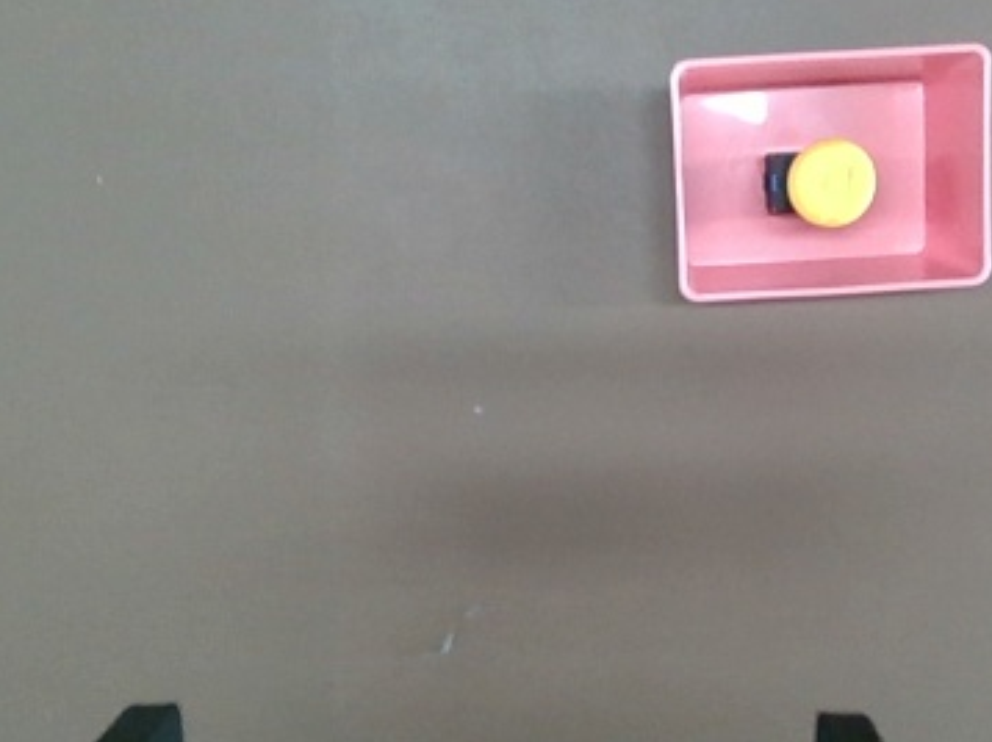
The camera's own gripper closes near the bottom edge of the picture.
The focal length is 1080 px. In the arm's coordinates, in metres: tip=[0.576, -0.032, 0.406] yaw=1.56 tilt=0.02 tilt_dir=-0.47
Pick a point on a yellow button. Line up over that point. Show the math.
Yellow button: at (835, 173)
Going straight down, the gripper lands at: (559, 360)
Gap right in the image ≈ 0.125 m
Gap up in the image ≈ 0.093 m
Image right, in the arm's axes = (cos(yaw), sin(yaw)) = (cos(1.56), sin(1.56)) = (0.011, 1.000)
Image up, in the arm's axes = (-sin(yaw), cos(yaw)) = (-1.000, 0.011)
Move = gap right × image right + gap up × image up = 0.125 × (0.011, 1.000) + 0.093 × (-1.000, 0.011) = (-0.092, 0.126) m
New position = tip + move = (0.576, -0.032) + (-0.092, 0.126) = (0.484, 0.094) m
Length of the move = √((-0.092)² + 0.126²) = 0.156 m
Lined up to begin with (within 0.02 m)? 0.156 ≥ 0.02, so no
